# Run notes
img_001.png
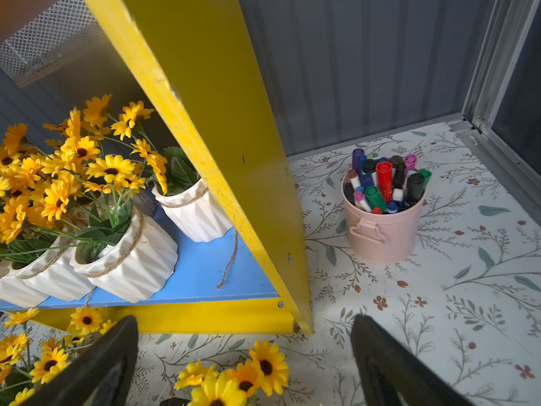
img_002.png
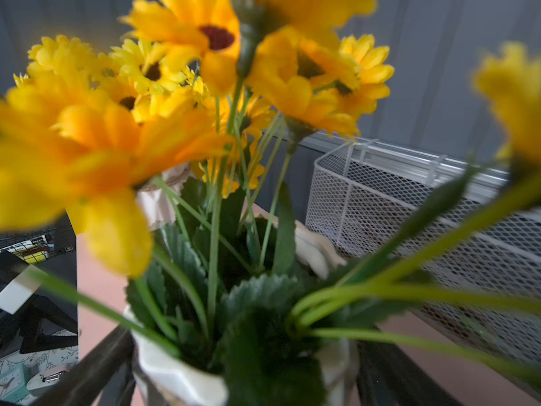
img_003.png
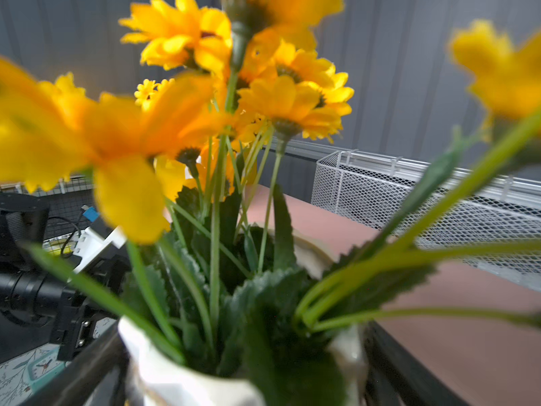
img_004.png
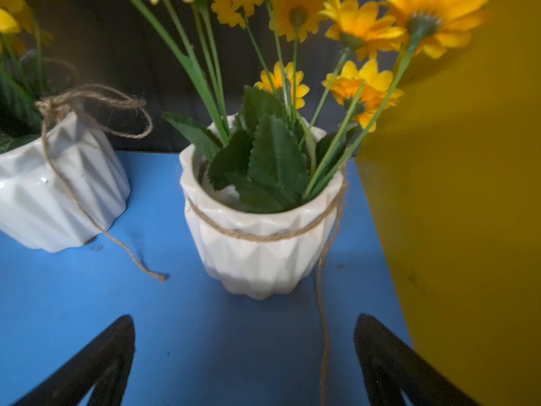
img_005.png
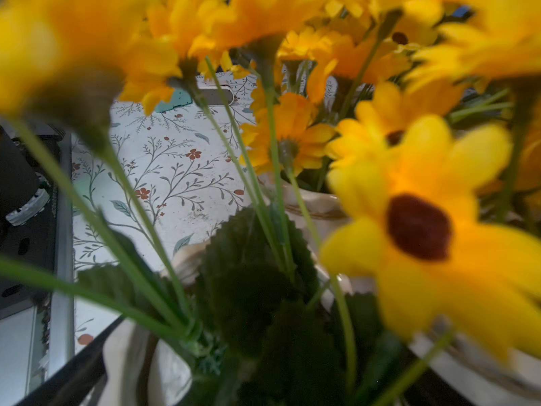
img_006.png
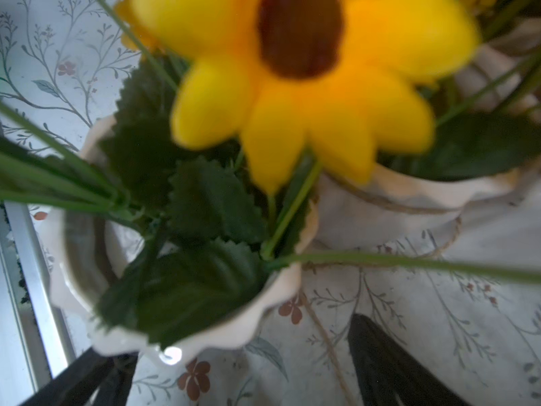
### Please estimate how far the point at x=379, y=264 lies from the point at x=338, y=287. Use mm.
Roughly 30 millimeters.

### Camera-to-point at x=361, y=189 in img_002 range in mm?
Roughly 258 millimeters.

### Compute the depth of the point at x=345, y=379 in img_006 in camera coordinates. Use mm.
Roughly 128 millimeters.

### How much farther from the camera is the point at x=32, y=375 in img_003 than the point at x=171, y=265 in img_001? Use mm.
181 millimeters.

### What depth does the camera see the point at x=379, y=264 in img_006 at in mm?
Roughly 149 millimeters.

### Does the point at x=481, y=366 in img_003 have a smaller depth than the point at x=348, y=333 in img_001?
Yes.

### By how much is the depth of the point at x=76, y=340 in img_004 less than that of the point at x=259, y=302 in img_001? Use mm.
233 millimeters.

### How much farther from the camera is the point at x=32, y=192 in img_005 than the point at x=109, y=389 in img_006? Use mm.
107 millimeters.

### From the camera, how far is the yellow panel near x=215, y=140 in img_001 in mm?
Roughly 114 millimeters.

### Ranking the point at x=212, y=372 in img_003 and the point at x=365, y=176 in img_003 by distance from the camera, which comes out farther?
The point at x=365, y=176 in img_003.

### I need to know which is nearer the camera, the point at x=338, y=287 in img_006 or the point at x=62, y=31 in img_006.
The point at x=338, y=287 in img_006.

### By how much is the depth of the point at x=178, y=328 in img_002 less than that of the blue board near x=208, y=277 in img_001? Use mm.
199 millimeters.

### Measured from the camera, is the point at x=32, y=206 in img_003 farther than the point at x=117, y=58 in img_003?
No.

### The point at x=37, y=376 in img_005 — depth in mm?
Roughly 116 millimeters.

